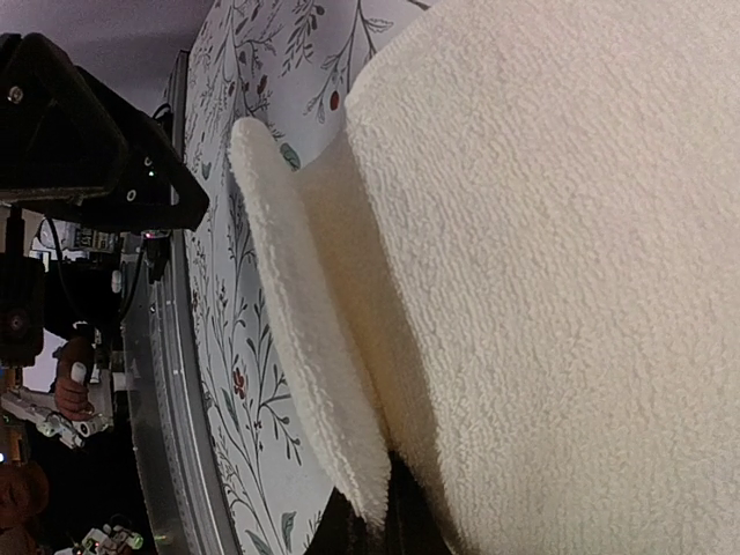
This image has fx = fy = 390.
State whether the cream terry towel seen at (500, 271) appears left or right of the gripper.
Right!
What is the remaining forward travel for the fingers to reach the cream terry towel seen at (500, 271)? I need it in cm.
Roughly 1.1 cm.
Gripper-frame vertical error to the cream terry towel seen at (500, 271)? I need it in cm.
Up 5.4 cm.
